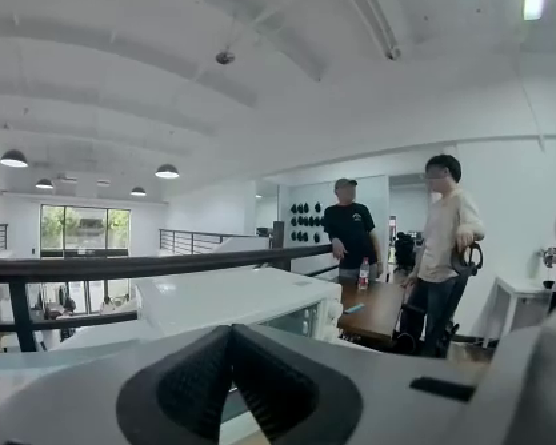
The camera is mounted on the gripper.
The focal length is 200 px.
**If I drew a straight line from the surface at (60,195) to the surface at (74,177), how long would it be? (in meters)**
0.99

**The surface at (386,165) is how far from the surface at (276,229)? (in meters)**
2.23

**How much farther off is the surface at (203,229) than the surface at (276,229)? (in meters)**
1.66

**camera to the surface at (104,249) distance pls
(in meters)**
4.95

